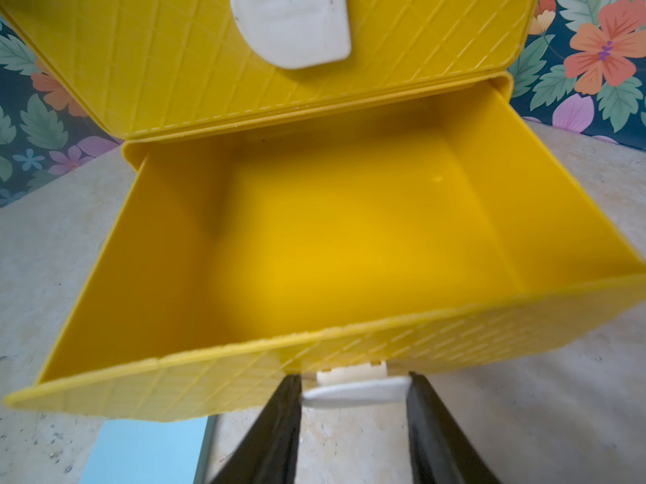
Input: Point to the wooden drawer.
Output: I don't see a wooden drawer.
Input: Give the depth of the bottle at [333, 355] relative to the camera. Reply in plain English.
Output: I can't spot any bottle.
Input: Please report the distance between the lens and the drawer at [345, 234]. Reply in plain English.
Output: The camera is 6.4 in from the drawer at [345, 234].
